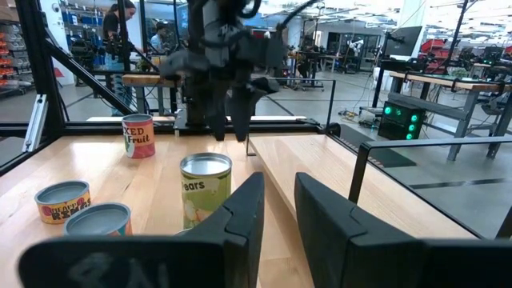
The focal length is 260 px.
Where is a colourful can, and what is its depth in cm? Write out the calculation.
Position in the image: (138, 122)
Endpoints: (136, 115), (141, 158)
Apparent size = sqrt((141 - 136)^2 + (158 - 115)^2) = 43 px
Real size: about 9.6 cm
Distance = focal length * real size / apparent size = 260 * 9.6 / 43 = 58.0 cm
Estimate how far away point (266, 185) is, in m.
0.486
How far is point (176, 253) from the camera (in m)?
0.033
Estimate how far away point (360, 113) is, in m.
4.178
